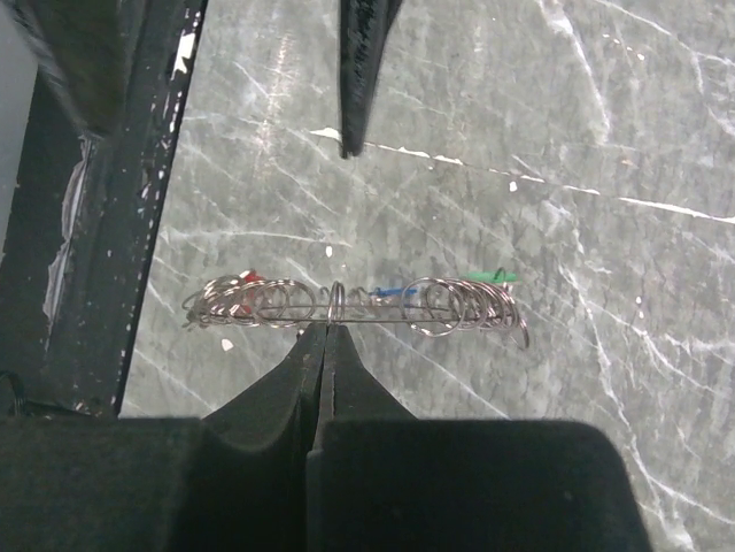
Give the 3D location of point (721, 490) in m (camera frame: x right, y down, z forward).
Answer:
(0.256, 0.155, 0.369)

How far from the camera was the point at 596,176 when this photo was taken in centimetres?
36.6

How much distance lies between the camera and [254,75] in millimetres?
372

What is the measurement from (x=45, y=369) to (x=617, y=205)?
1.485 feet

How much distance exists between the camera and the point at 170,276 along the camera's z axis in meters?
0.379

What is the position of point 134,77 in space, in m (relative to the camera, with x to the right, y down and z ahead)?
(-0.180, -0.153, 0.374)

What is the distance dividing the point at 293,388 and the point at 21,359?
0.391 meters

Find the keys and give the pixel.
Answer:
(389, 293)

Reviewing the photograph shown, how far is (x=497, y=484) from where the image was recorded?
31 millimetres

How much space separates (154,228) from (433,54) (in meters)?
0.248

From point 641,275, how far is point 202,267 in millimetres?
325

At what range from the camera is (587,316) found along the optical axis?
0.369m

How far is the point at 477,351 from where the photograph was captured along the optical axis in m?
0.372

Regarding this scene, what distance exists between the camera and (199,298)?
1.240 feet

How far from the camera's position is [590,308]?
368 mm
